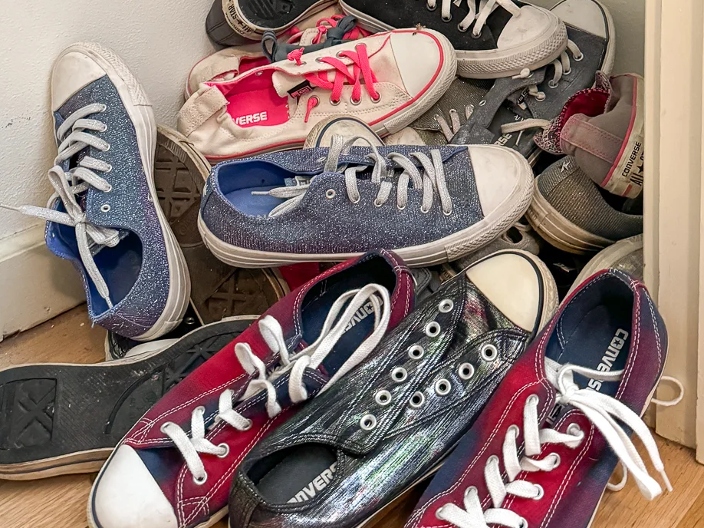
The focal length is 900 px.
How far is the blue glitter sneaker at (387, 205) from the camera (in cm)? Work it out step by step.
Edges: (201, 203), (530, 203)
Actual size across the line of sight: about 37.6 cm
Apparent size = 530 - 201 = 329 px
Distance = focal length * actual size / apparent size = 900 * 37.6 / 329 = 102.9 cm
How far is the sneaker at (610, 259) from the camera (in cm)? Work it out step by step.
Edges: (570, 288), (643, 277)
Actual size across the line of sight: about 8.2 cm
Apparent size = sqrt((643 - 570)^2 + (288 - 277)^2) = 74 px
Distance = focal length * actual size / apparent size = 900 * 8.2 / 74 = 99.7 cm
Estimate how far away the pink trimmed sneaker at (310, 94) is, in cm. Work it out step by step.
Edges: (179, 131), (455, 56)
Actual size across the line of sight: about 39.1 cm
Apparent size = sqrt((455 - 179)^2 + (131 - 56)^2) = 286 px
Distance = focal length * actual size / apparent size = 900 * 39.1 / 286 = 123.0 cm
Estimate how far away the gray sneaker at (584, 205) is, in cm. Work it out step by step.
Edges: (550, 164), (638, 234)
Actual size across the line of sight: about 13.4 cm
Apparent size = sqrt((638 - 550)^2 + (234 - 164)^2) = 112 px
Distance = focal length * actual size / apparent size = 900 * 13.4 / 112 = 107.7 cm
